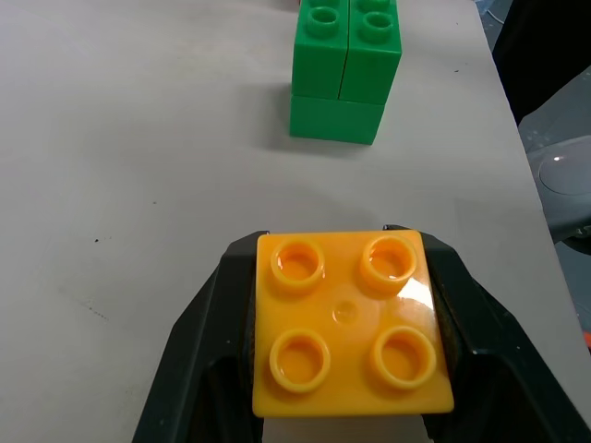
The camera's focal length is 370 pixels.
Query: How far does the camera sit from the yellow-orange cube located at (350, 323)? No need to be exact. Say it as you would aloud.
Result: six centimetres
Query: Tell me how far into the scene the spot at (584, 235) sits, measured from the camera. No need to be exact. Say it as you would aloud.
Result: thirty-one centimetres
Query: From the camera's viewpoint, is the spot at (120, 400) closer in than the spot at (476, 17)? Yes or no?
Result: yes
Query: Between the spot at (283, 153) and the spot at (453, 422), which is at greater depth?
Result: the spot at (283, 153)
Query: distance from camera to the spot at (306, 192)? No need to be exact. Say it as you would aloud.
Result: twelve centimetres
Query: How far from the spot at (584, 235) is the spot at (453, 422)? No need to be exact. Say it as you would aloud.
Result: thirty-three centimetres
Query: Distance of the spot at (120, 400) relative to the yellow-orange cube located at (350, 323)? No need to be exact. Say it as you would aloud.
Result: six centimetres
